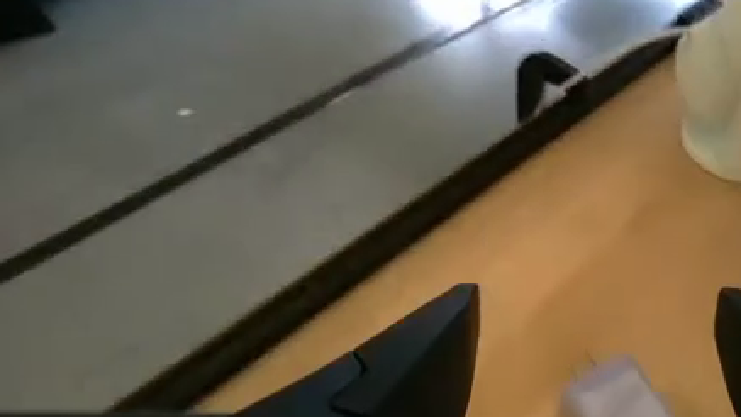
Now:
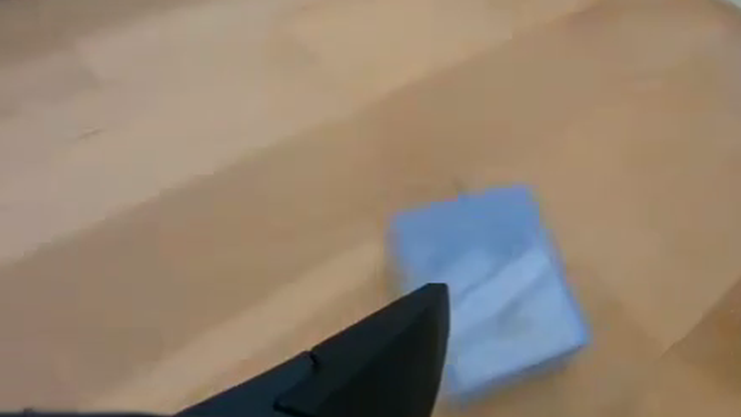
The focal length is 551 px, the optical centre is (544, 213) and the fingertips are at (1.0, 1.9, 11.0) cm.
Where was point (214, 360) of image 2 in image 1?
out of view
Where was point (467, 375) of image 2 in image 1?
out of view
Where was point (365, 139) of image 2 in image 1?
[531, 341]
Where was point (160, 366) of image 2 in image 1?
out of view
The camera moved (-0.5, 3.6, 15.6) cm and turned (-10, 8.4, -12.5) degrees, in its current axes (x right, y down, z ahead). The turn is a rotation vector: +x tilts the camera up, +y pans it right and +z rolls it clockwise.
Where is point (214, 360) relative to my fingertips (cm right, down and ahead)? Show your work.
Same point in image 1: out of view, so can't triangulate
Estimated depth ≈ 15.2 cm
Right of the camera = (x − centre x) × depth ÷ focal length = (214 − 544) × 15.2 ÷ 551 = -9.1 cm
Down from the camera = (y − centre y) × depth ÷ focal length = (360 − 213) × 15.2 ÷ 551 = 4.1 cm
Offset = (right, down, depth) − fingertips = (-9.1, 4.1, 15.2) − (1.0, 1.9, 11.0) = (-10.1, 2.2, 4.2) cm
Between the fingers? no
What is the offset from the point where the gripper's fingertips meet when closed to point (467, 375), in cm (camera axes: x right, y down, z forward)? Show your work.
Same point in image 1: out of view, so can't triangulate
Estimated depth ≈ 14.3 cm
Right of the camera = (x − centre x) × depth ÷ focal length = (467 − 544) × 14.3 ÷ 551 = -2.0 cm
Down from the camera = (y − centre y) × depth ÷ focal length = (375 − 213) × 14.3 ÷ 551 = 4.2 cm
Offset = (right, down, depth) − fingertips = (-2.0, 4.2, 14.3) − (1.0, 1.9, 11.0) = (-3.0, 2.3, 3.3) cm
Between the fingers? no
